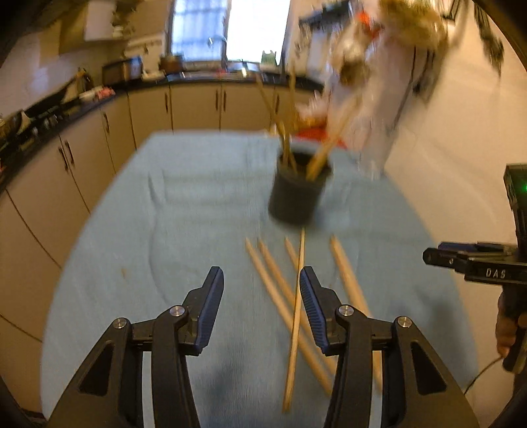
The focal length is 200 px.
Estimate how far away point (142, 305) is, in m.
0.189
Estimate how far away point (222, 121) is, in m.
1.330
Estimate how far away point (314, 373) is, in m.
0.164
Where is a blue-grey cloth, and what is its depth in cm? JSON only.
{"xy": [181, 208], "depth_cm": 30.6}
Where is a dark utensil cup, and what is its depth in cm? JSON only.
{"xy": [295, 197], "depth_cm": 27.5}
